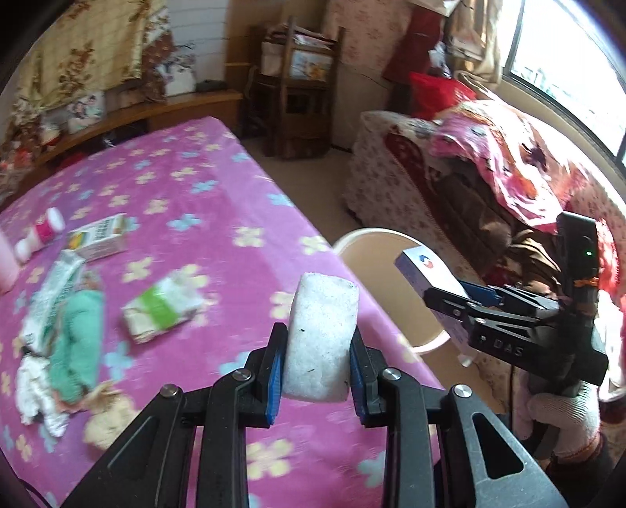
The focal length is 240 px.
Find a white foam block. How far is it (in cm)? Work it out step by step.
Position in the image: (323, 336)
Endpoints: (288, 334), (351, 342)
Apparent span = √((351 - 288)² + (342 - 334)²) = 64 px
Physical span ≈ 2.7 cm
Distance = focal length × physical span / apparent span = 240 × 2.7 / 64 = 10.1 cm
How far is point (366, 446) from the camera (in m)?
0.16
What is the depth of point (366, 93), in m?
1.23
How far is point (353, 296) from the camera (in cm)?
11.1
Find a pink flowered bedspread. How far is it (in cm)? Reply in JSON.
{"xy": [204, 219], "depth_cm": 29.8}
